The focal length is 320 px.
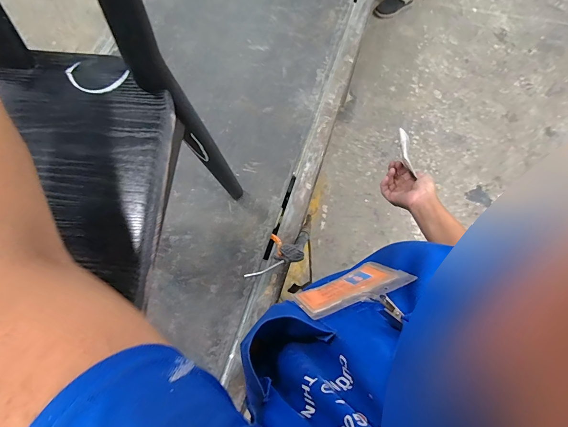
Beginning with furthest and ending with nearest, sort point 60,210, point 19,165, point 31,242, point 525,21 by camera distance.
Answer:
point 525,21 → point 60,210 → point 19,165 → point 31,242

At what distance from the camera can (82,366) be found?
0.425 ft

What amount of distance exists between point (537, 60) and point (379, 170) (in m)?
1.170

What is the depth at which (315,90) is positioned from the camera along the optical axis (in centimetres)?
83.9

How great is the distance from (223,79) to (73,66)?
1.884 ft

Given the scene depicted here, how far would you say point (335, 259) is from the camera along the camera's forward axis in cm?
144.4

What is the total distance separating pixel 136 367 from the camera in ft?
0.448

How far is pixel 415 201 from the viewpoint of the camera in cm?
55.0

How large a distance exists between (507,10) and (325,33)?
1741 millimetres

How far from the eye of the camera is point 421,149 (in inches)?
63.41

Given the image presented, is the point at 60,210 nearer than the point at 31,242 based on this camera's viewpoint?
No

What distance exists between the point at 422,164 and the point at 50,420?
5.580ft

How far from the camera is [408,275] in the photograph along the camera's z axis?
288 millimetres

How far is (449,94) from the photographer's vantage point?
171.9cm

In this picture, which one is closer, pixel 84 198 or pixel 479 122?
pixel 84 198

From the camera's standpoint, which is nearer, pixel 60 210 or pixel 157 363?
pixel 157 363

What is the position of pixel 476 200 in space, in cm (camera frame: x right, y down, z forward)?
(93.3, -6.1, 153.4)

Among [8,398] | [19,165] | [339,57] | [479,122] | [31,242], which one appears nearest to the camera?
[8,398]

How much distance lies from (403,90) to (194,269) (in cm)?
155.4

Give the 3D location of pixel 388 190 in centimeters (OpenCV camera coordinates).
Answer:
(20.6, -4.6, 62.3)

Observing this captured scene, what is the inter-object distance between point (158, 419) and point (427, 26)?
7.534 feet

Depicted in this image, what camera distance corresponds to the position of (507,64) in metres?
1.760

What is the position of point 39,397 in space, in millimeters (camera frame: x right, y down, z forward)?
(-94, 71, 122)
